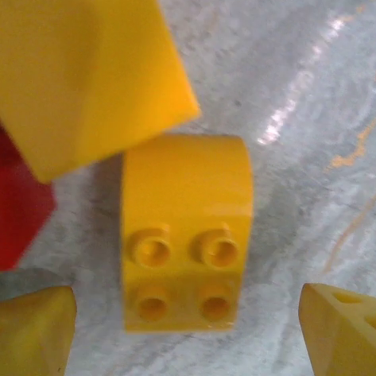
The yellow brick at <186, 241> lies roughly 0.028 metres from the fingertips.
